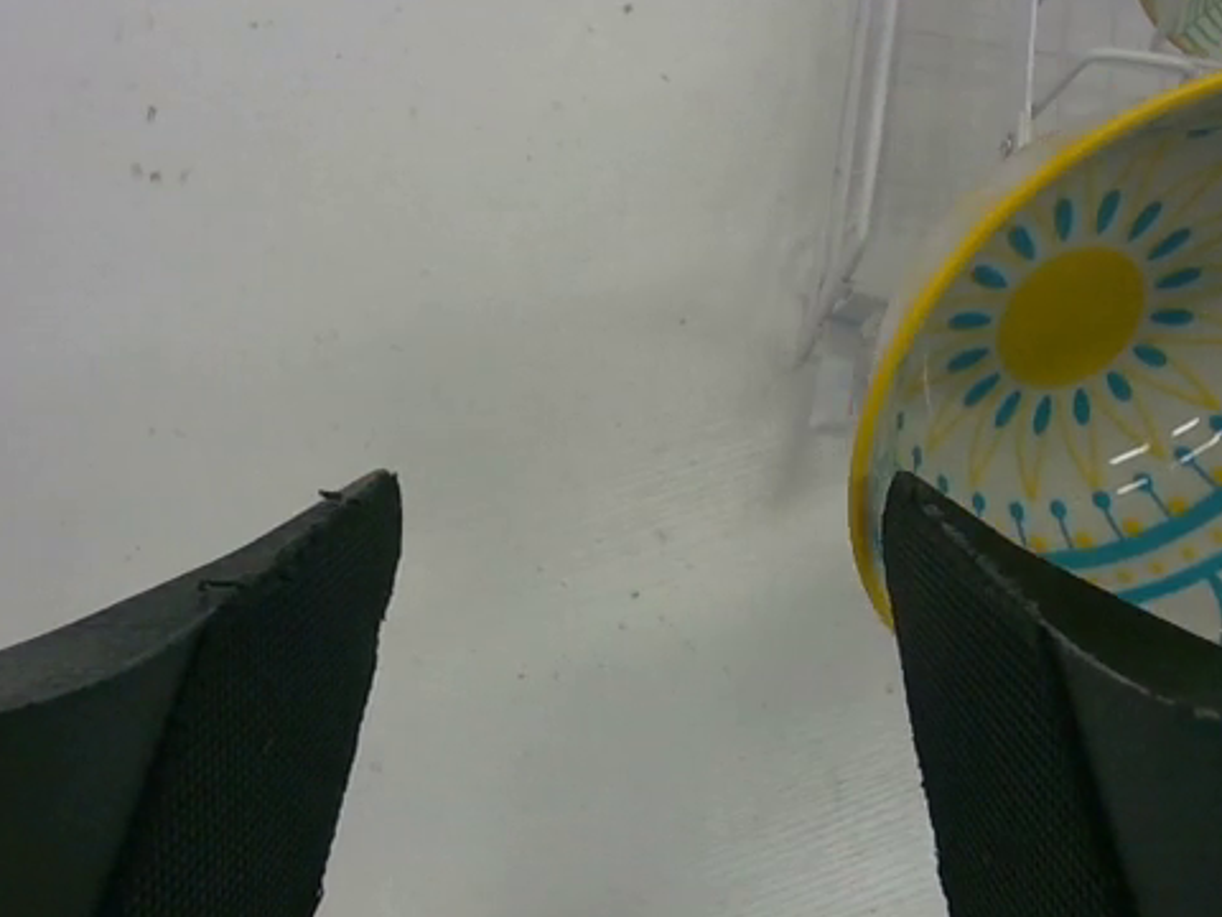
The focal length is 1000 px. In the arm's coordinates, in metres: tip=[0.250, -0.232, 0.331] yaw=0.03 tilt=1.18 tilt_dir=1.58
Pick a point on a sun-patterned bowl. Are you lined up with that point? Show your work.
Sun-patterned bowl: at (1179, 452)
Going straight down, the gripper lands at: (632, 667)
Gap right in the image ≈ 0.113 m
Gap up in the image ≈ 0.027 m
Image right, in the arm's axes = (cos(yaw), sin(yaw)) = (cos(0.03), sin(0.03)) = (1.000, 0.030)
Image up, in the arm's axes = (-sin(yaw), cos(yaw)) = (-0.030, 1.000)
Move = gap right × image right + gap up × image up = 0.113 × (1.000, 0.030) + 0.027 × (-0.030, 1.000) = (0.112, 0.030) m
Goal = tip + move = (0.250, -0.232) + (0.112, 0.030) = (0.362, -0.202) m
Distance to move = √(0.112² + 0.030²) = 0.116 m
Lined up (within 0.02 m)? 0.116 ≥ 0.02, so no
